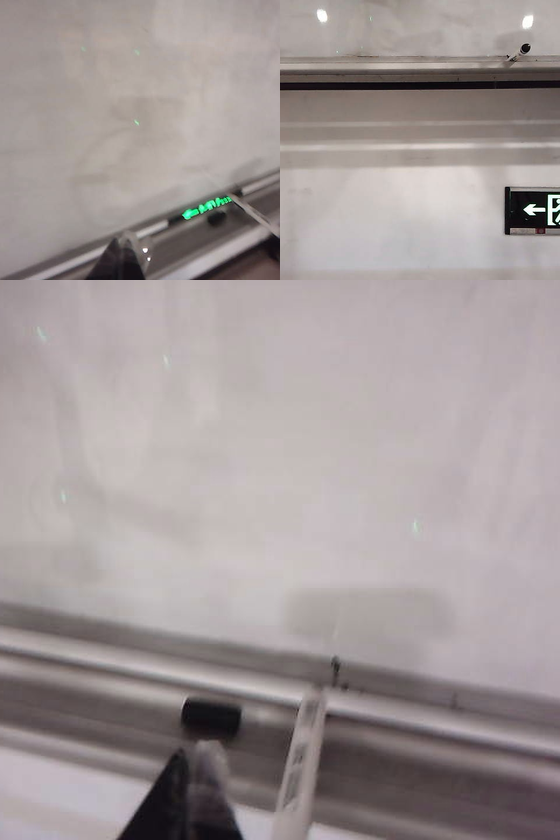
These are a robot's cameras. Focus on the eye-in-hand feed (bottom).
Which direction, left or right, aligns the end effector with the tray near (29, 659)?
left
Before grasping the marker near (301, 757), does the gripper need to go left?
no
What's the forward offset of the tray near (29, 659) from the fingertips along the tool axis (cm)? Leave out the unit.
20.5
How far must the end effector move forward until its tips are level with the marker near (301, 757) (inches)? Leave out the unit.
4.2
